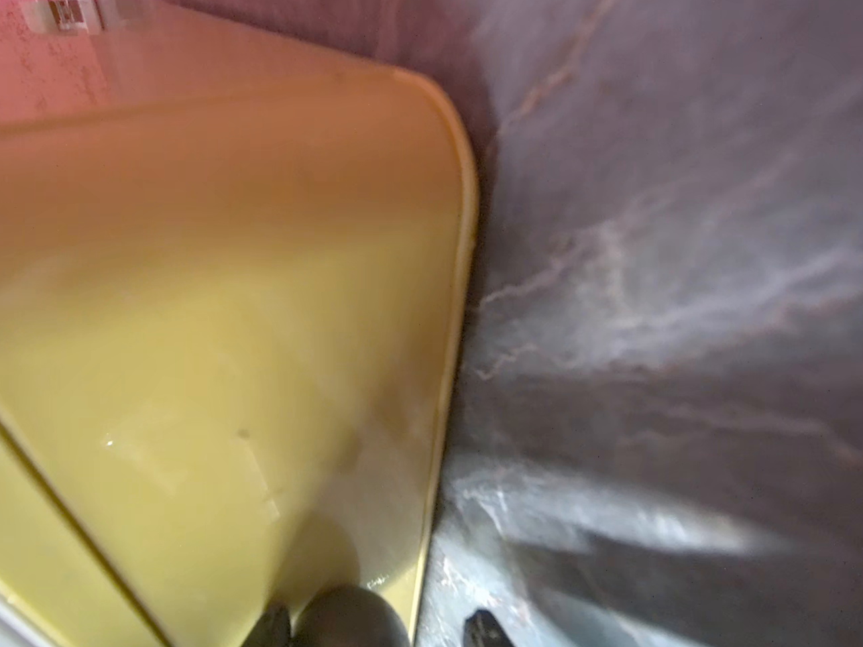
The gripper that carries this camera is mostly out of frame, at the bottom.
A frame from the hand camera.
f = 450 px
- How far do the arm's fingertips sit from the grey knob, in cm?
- 0.8 cm
